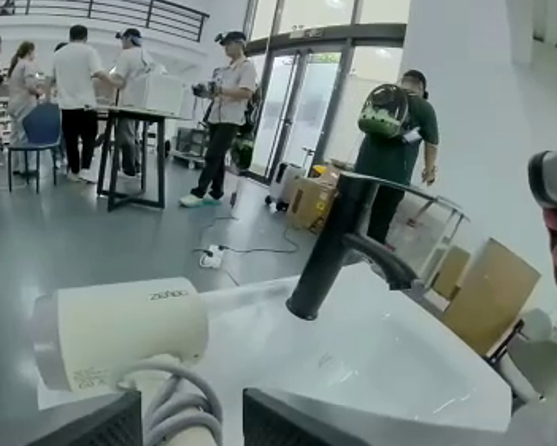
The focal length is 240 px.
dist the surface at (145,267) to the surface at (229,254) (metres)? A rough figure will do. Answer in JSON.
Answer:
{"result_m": 0.6}
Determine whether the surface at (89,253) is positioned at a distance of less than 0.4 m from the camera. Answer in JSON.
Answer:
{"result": false}
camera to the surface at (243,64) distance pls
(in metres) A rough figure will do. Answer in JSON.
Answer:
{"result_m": 1.9}
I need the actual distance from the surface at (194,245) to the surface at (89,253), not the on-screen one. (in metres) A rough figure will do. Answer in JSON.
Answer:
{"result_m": 0.6}
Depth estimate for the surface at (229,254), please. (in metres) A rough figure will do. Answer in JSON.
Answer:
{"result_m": 1.5}
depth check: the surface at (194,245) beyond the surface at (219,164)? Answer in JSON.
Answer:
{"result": false}
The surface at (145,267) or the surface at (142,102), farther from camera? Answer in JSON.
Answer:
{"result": "surface at (142,102)"}
